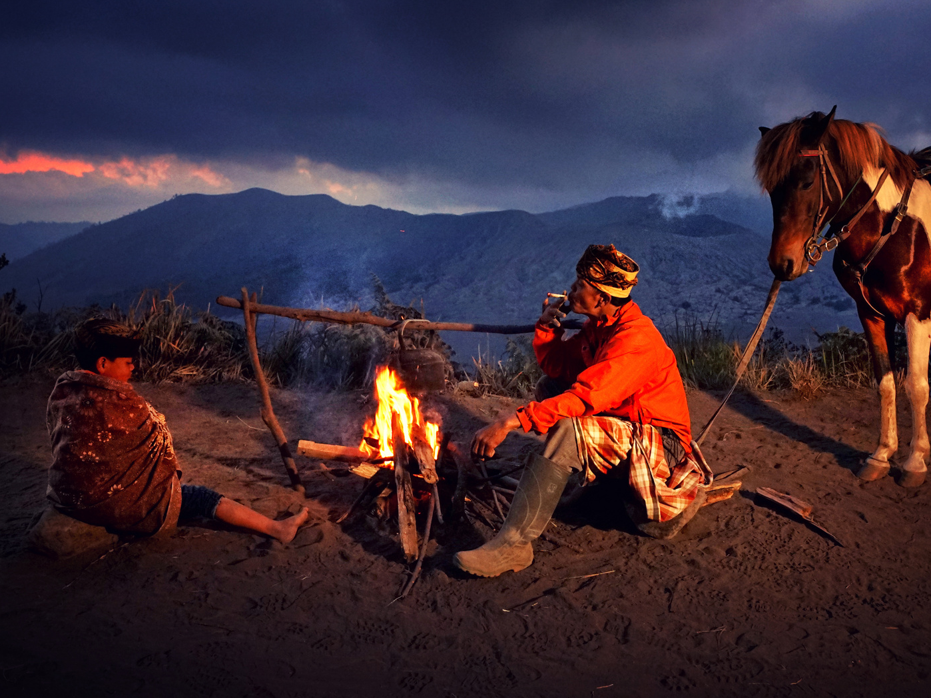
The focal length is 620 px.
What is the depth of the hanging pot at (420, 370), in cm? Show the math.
Edge pixels: (389, 365), (446, 365)
Actual size ≈ 34.6 cm
Size in pixels = 446 - 389 = 57 px
Depth = focal length · actual size / size in pixels = 620 · 34.6 / 57 = 376.4 cm
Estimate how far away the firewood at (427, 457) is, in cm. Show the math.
Edge pixels: (419, 437), (433, 484)
Actual size ≈ 30.4 cm
Size in pixels = √((433 - 419)² + (484 - 437)²) = 49 px
Depth = focal length · actual size / size in pixels = 620 · 30.4 / 49 = 384.7 cm
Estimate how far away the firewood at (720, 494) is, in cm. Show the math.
Edge pixels: (703, 506), (741, 481)
Actual size ≈ 30.0 cm
Size in pixels = √((741 - 703)² + (506 - 481)²) = 45 px
Depth = focal length · actual size / size in pixels = 620 · 30.0 / 45 = 413.3 cm
